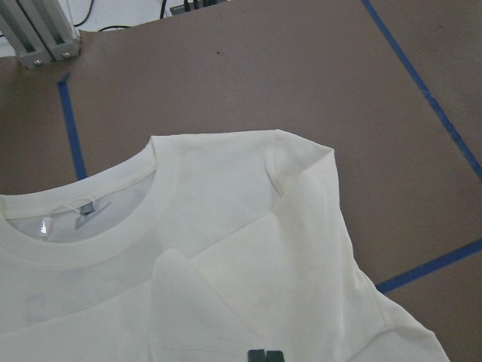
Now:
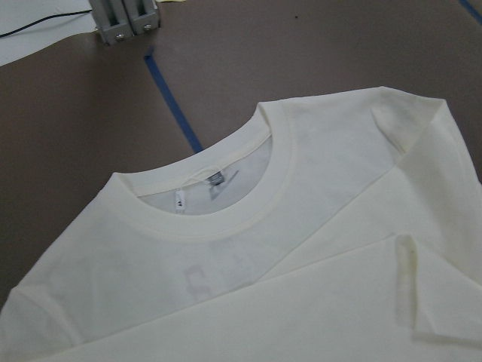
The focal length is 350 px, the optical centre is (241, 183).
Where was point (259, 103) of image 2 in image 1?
[151, 137]
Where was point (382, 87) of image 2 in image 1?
[278, 130]
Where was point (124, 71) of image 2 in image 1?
[34, 95]
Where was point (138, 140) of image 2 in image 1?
[27, 162]
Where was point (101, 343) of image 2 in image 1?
out of view
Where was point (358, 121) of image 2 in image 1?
[247, 162]
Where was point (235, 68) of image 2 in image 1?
[139, 99]
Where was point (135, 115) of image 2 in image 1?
[31, 137]
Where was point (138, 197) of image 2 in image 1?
[9, 218]
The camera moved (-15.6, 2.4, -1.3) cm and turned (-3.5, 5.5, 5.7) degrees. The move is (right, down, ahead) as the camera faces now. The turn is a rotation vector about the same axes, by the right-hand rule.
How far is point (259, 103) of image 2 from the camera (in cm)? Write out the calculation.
In image 1: (151, 137)
Lens distortion: small
Corrected for the turn = (151, 137) rotated by (3.5, -5.5, -5.7) degrees = (108, 125)
Disparity in x = 108 - 259 = -151 px
Pixels from centre = 108 - 241 = -133 px
Depth = (focal length · move right - pixels from centre · move ahead) / disparity = (350 · (-15.6) - (-133) · (-1.3)) / (-151) = (-5460 - 172.9) / (-151) = -5632.9 / (-151) = 37.3 cm
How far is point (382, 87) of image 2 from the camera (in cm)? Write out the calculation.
In image 1: (278, 130)
Lens distortion: small
Corrected for the turn = (278, 130) rotated by (3.5, -5.5, -5.7) degrees = (238, 106)
Disparity in x = 238 - 382 = -144 px
Pixels from centre = 238 - 241 = -3 px
Depth = (focal length · move right - pixels from centre · move ahead) / disparity = (350 · (-15.6) - (-3) · (-1.3)) / (-144) = (-5460 - 3.9) / (-144) = -5463.9 / (-144) = 37.9 cm
